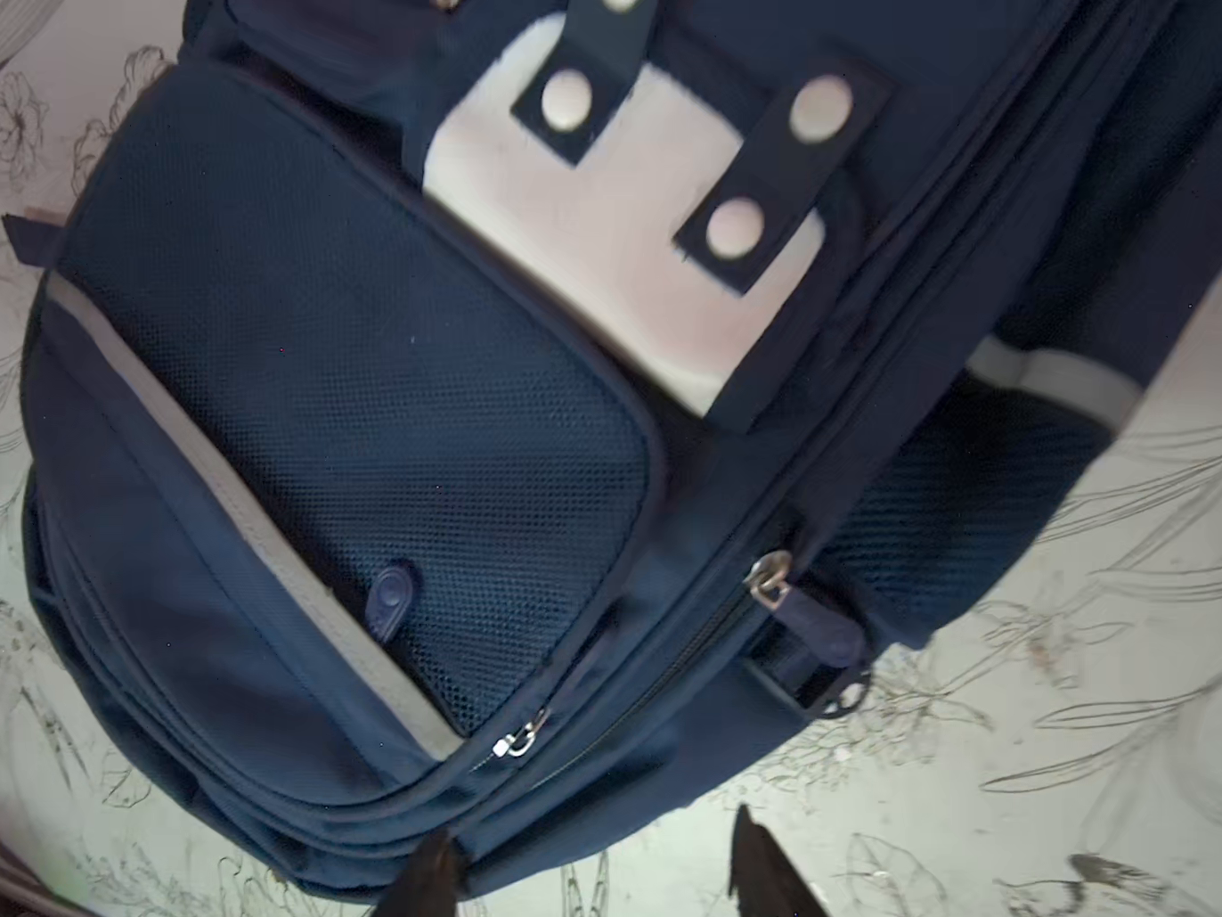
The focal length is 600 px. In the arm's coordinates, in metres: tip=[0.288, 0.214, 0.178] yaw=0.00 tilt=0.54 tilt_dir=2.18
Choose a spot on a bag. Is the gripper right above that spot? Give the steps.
Bag: at (586, 354)
Going straight down, the gripper lands at: (681, 696)
Offset right in the image ≈ -0.020 m
Offset up in the image ≈ 0.089 m
Image right, in the arm's axes = (cos(yaw), sin(yaw)) = (cos(0.00), sin(0.00)) = (1.000, 0.000)
Image up, in the arm's axes = (-sin(yaw), cos(yaw)) = (0.000, 1.000)
Move = offset right · image right + offset up · image up = -0.020 · (1.000, 0.000) + 0.089 · (0.000, 1.000) = (-0.020, 0.089) m
New position = tip + move = (0.288, 0.214) + (-0.020, 0.089) = (0.268, 0.303) m
Length of the move = √((-0.020)² + 0.089²) = 0.091 m
Lined up (within 0.02 m)? 0.091 ≥ 0.02, so no
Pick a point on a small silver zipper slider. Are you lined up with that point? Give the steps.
Small silver zipper slider: at (515, 744)
Going straight down, the gripper lands at: (681, 696)
Offset right in the image ≈ -0.041 m
Offset up in the image ≈ -0.010 m
Image right, in the arm's axes = (cos(yaw), sin(yaw)) = (cos(0.00), sin(0.00)) = (1.000, 0.000)
Image up, in the arm's axes = (-sin(yaw), cos(yaw)) = (0.000, 1.000)
Move = offset right · image right + offset up · image up = -0.041 · (1.000, 0.000) + (-0.010) · (0.000, 1.000) = (-0.041, -0.010) m
New position = tip + move = (0.288, 0.214) + (-0.041, -0.010) = (0.247, 0.204) m
Length of the move = √((-0.041)² + (-0.010)²) = 0.042 m
Lined up (within 0.02 m)? 0.042 ≥ 0.02, so no
